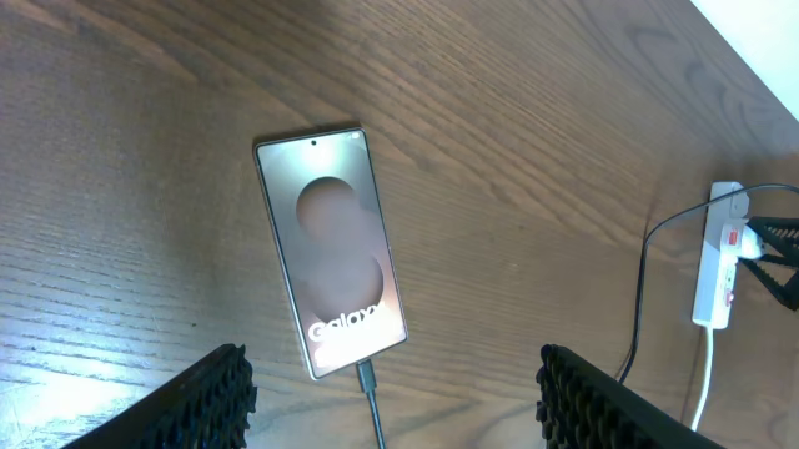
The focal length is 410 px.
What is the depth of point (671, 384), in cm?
53.7
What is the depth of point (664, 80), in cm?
50.9
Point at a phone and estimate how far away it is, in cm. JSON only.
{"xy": [315, 167], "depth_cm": 26.9}
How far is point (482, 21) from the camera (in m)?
0.352
